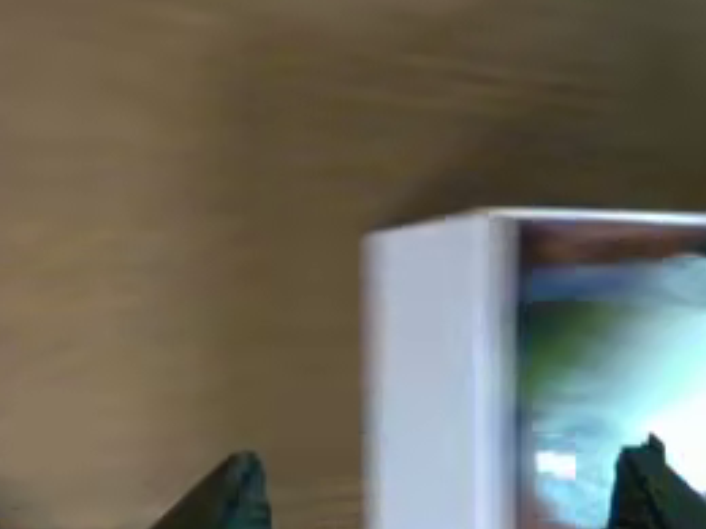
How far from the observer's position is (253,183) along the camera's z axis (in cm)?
29.6

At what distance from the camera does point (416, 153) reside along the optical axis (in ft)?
1.027

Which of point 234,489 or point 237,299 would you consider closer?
point 234,489

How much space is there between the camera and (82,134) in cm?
28.1

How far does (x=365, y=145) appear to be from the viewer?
307 mm

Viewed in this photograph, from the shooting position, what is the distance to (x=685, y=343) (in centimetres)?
20.3

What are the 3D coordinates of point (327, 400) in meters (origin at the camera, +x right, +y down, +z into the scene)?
(-0.008, 0.044, 0.301)

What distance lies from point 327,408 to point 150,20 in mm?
139

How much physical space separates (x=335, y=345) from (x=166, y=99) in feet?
0.321

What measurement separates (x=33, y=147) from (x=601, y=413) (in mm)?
184

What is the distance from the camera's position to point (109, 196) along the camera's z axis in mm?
283

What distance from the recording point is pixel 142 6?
0.942ft

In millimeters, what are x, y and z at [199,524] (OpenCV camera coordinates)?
(-13, 22, 80)

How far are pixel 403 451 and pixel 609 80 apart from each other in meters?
0.167

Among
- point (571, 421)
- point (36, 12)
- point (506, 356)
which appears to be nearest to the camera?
point (571, 421)

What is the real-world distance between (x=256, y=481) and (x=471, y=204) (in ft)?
0.772

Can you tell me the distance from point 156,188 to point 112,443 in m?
0.079

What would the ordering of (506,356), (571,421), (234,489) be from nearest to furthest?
1. (234,489)
2. (571,421)
3. (506,356)

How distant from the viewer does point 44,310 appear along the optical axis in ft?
0.908

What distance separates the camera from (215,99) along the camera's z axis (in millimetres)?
293

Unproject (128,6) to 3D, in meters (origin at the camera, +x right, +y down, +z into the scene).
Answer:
(-0.071, -0.083, 0.286)

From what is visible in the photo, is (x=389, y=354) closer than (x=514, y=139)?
Yes
